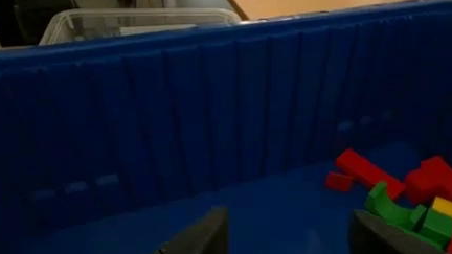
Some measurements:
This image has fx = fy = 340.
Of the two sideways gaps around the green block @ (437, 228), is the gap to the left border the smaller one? No
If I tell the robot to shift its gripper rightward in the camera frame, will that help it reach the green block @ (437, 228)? Yes
